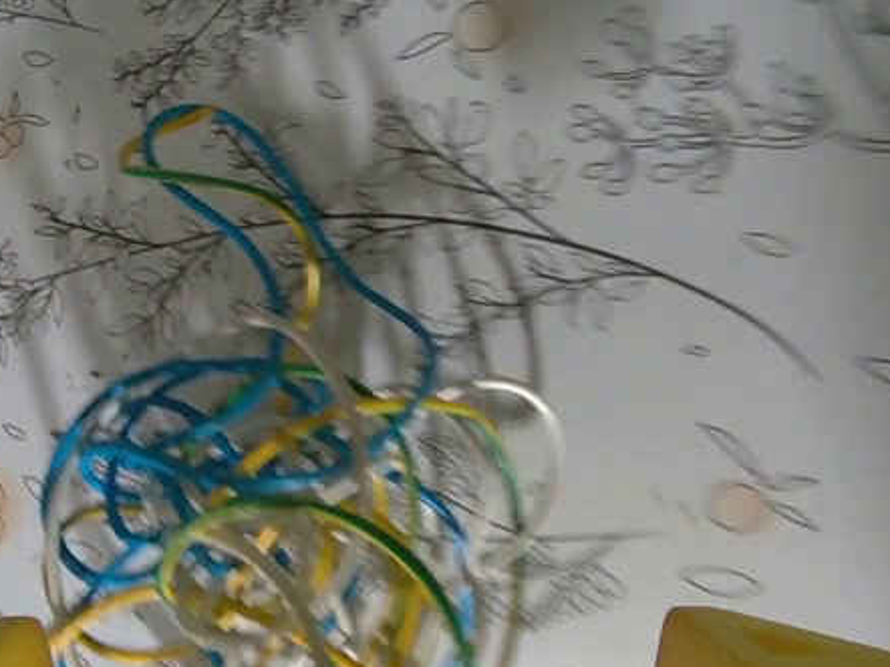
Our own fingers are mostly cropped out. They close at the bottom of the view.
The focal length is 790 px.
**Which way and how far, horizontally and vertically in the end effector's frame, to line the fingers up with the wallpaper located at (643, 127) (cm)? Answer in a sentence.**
Aligning the claw with the wallpaper located at (643, 127) in the end effector's frame takes 4.8 centimeters to the right and 5.1 centimeters up.

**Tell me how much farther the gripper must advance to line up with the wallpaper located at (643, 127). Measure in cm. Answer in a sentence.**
Projected onto the approach axis, the distance from the fingertips to the wallpaper located at (643, 127) comes to 6.1 centimeters.

